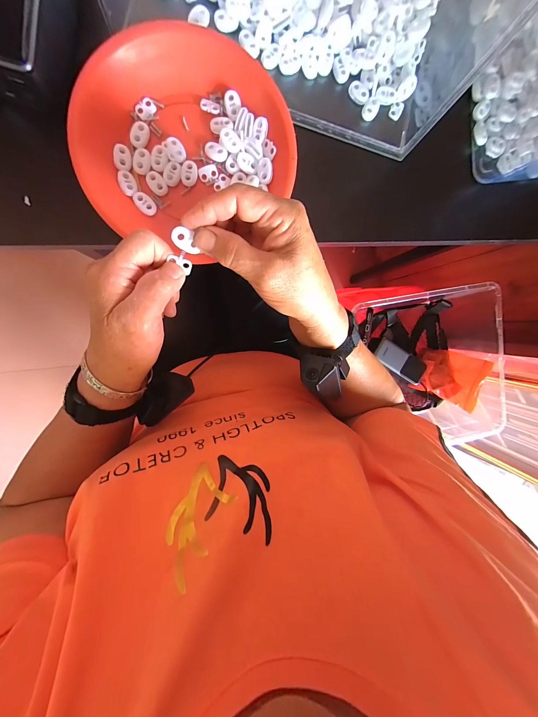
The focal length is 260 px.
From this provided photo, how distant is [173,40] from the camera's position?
233mm

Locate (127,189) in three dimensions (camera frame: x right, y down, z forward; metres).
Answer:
(-0.135, -0.161, 0.252)

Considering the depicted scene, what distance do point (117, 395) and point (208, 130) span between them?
0.879 ft

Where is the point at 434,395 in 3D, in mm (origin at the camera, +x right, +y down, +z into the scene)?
(390, 87, 621)

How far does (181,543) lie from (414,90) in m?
0.47

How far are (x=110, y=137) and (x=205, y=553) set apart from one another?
1.149 feet

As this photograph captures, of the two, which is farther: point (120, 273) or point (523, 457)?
point (523, 457)

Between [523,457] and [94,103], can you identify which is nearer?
[94,103]

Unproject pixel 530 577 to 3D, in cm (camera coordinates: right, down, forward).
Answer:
(14.5, 12.2, 14.6)

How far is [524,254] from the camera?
54.5 centimetres

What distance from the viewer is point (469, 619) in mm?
131

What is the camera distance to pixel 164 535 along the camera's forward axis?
179 millimetres

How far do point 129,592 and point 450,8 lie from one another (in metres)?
0.55

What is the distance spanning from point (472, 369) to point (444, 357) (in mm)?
64

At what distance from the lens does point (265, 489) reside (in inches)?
7.61

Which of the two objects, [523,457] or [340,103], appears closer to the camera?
[340,103]

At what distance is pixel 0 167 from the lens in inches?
11.00

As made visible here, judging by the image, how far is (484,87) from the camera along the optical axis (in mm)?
284

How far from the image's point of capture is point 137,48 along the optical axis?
228 millimetres

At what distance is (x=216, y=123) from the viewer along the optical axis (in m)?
0.26

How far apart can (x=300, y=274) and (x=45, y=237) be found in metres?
0.34

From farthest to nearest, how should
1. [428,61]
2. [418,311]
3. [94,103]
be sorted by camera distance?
[418,311]
[428,61]
[94,103]

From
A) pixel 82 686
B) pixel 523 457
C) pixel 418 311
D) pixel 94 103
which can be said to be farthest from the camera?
pixel 523 457
